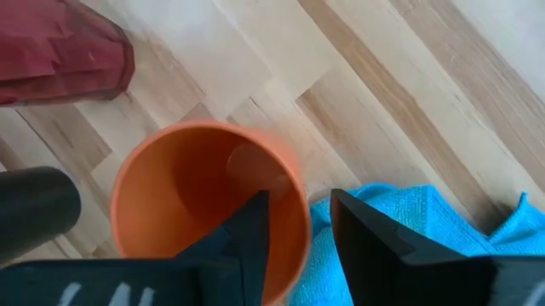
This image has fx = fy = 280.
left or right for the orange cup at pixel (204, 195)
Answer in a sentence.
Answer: The orange cup at pixel (204, 195) lies to the gripper's left.
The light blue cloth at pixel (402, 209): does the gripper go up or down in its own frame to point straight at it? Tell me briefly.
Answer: Shift down.
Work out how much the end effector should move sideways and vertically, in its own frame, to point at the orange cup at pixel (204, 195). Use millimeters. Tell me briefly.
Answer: It's 57 mm left and 30 mm down.
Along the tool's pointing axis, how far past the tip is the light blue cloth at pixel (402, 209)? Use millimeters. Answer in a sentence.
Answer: Along the gripper's pointing direction, the light blue cloth at pixel (402, 209) lies ahead of the fingertips by 54 mm.
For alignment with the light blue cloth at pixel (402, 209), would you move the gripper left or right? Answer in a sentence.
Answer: Aligning the TCP with the light blue cloth at pixel (402, 209) requires a shift to the right.
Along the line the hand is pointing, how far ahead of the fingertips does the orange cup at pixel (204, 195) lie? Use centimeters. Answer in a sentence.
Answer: In the pointing direction, the distance still to close between the jaws and the orange cup at pixel (204, 195) is 5.9 cm.
